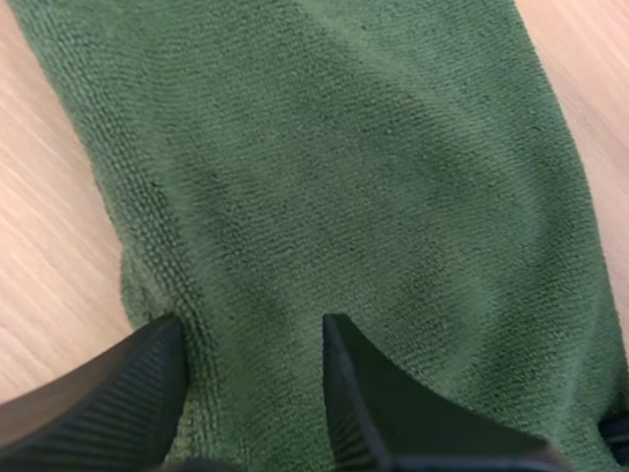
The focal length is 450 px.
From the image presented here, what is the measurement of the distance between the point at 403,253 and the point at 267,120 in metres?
0.062

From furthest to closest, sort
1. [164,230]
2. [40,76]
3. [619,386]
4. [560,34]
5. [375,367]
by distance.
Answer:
[560,34], [619,386], [40,76], [164,230], [375,367]

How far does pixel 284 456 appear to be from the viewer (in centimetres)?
12.8

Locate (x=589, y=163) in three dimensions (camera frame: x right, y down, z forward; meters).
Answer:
(0.129, -0.034, 0.212)

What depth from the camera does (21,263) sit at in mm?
134

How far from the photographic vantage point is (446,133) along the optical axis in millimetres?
156

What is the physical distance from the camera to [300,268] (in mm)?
138

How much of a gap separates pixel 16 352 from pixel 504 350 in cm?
15.3

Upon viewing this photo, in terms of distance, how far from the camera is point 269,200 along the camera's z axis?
5.46 inches

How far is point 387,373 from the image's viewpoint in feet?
0.267

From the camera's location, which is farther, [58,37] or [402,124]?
[402,124]

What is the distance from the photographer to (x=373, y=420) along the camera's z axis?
0.208 feet

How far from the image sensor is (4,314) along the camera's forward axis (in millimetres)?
130

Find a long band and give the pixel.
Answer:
(364, 177)

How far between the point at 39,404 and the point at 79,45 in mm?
103

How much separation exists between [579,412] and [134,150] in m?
0.168

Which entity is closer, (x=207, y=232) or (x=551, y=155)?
(x=207, y=232)

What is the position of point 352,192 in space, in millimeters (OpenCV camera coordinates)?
(12, -15, 149)
